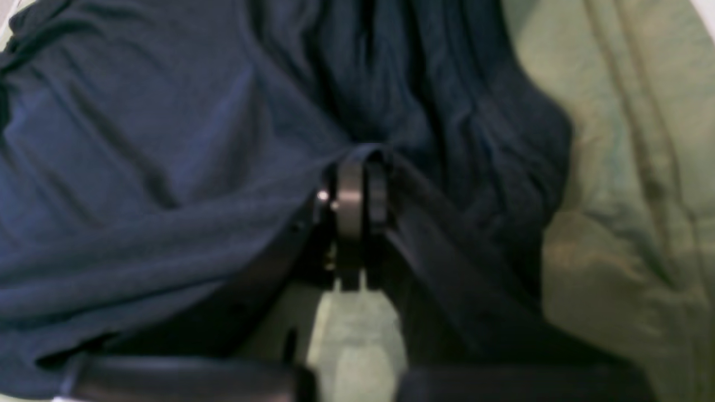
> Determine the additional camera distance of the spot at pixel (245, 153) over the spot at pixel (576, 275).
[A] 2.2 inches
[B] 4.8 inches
A
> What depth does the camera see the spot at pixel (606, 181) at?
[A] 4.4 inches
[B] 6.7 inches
A
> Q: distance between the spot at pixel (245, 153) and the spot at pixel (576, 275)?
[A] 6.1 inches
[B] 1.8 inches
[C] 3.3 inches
A
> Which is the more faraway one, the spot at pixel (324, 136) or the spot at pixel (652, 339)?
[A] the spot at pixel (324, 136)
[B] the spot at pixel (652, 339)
A
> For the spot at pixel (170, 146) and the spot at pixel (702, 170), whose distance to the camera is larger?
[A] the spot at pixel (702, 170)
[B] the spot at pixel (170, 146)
B
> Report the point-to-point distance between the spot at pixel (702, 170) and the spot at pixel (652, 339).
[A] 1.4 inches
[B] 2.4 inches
B
